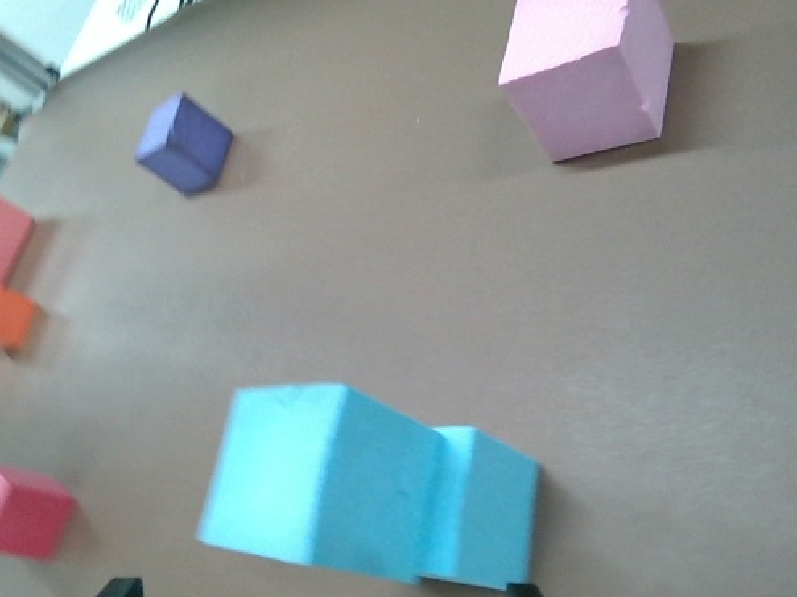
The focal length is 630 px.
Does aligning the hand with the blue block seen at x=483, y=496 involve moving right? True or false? true
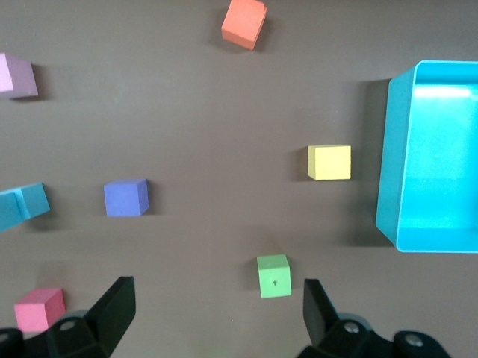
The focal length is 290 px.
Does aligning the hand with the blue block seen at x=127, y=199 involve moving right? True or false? false
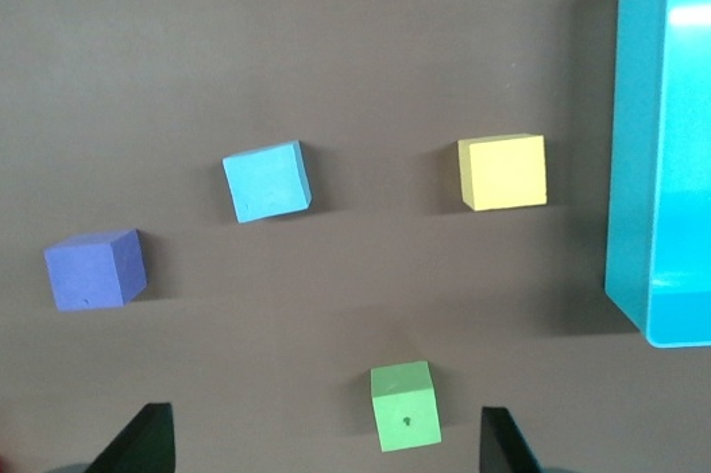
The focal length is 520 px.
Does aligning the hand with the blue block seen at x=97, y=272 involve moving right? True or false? false
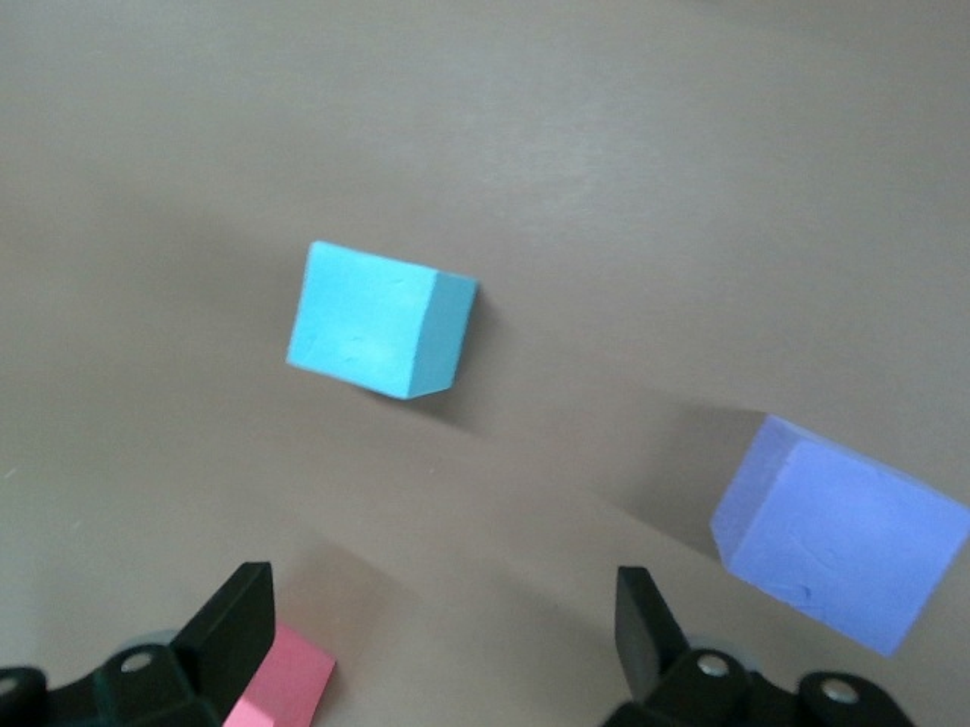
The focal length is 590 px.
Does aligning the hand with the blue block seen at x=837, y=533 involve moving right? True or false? true
